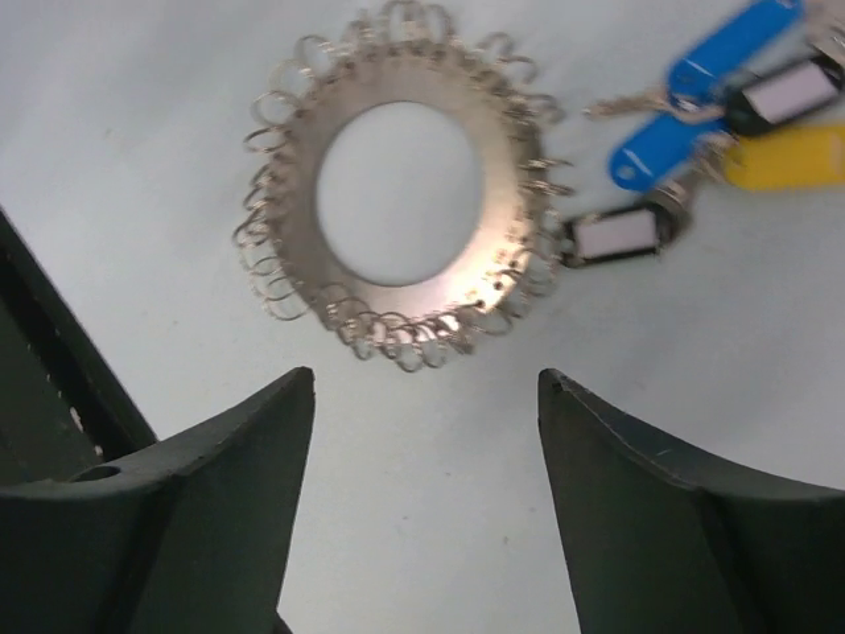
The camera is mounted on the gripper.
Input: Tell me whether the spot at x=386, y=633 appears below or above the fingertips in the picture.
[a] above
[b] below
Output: [b]
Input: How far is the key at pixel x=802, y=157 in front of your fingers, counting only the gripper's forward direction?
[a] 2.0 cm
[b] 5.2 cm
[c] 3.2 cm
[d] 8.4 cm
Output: [d]
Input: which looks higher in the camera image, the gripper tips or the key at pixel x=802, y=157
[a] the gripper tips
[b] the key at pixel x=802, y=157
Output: [b]
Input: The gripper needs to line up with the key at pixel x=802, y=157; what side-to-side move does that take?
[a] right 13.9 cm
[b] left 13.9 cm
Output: [a]
